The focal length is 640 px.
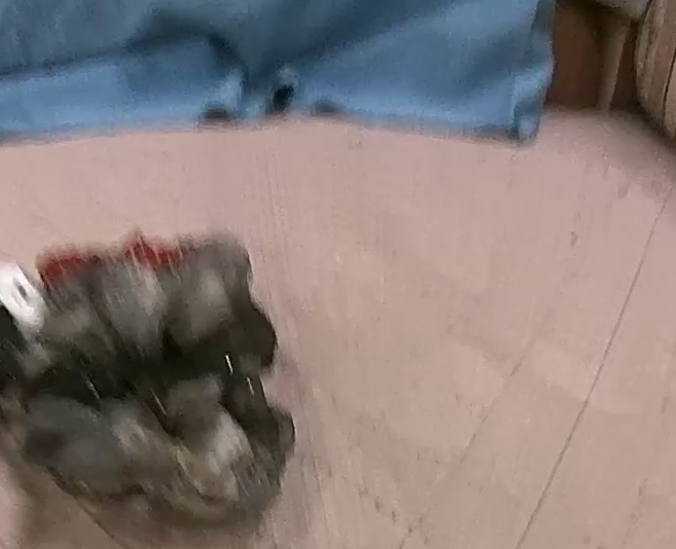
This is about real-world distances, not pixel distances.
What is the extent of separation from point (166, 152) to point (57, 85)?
0.157 meters

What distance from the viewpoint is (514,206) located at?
1.320 feet

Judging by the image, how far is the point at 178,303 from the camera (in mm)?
203

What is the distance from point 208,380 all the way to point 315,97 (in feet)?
1.239

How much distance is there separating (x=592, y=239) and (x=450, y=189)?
9.6 centimetres

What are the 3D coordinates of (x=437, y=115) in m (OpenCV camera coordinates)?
(0.084, -0.138, 0.522)

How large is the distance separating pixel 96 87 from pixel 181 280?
0.375 meters

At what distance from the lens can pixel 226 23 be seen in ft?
1.673

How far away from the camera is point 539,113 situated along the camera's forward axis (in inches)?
23.16

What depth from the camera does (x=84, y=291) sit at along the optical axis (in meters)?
0.202

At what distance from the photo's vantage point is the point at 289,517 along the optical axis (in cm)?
19.6

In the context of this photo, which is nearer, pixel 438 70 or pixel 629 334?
pixel 629 334

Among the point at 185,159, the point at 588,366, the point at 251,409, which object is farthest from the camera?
the point at 185,159

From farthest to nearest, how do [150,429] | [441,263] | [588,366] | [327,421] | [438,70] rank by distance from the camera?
[438,70], [441,263], [588,366], [327,421], [150,429]

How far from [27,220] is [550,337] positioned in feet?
0.994

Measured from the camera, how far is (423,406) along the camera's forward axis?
245 mm

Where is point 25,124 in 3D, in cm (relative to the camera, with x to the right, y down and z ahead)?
(-25.6, -14.1, 48.3)

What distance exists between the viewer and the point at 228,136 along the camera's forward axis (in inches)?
18.39

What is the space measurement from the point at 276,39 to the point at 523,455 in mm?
432

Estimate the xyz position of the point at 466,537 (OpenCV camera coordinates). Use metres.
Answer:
(0.044, 0.085, 0.193)

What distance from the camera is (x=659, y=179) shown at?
0.495m

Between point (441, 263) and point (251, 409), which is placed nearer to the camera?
point (251, 409)

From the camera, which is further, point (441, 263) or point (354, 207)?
point (354, 207)
